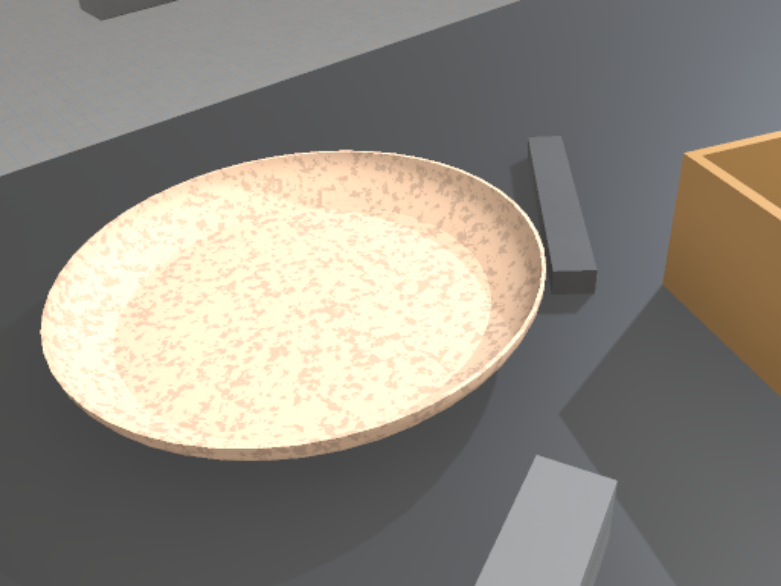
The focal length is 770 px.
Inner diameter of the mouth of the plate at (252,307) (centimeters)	17
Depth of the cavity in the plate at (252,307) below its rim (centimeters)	2
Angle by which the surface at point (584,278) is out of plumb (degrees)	2
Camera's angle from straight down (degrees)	53
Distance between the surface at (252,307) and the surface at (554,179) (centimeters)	14
